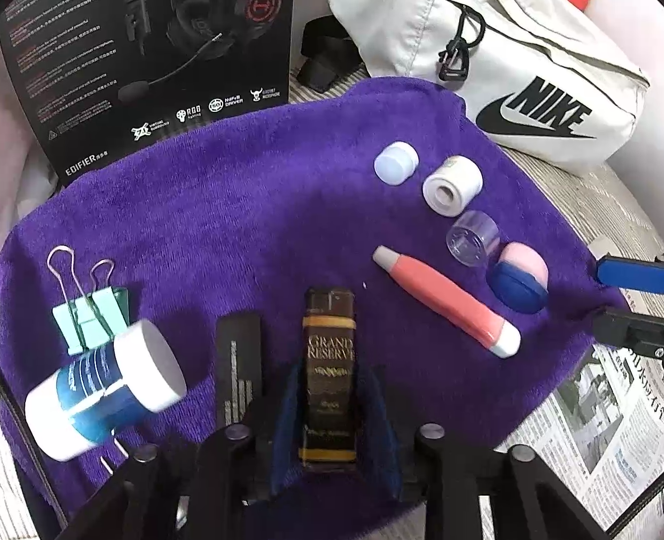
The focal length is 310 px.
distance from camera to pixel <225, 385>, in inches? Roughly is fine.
The camera is 4 in from pixel <225, 385>.
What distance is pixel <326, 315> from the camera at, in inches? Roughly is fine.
5 in or so.
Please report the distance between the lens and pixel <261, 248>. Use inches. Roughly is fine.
Roughly 6 in.
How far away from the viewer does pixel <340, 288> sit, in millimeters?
Its depth is about 137 mm.
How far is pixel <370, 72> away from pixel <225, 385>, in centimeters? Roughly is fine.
Somewhere around 29 cm.
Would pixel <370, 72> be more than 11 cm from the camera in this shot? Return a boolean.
true
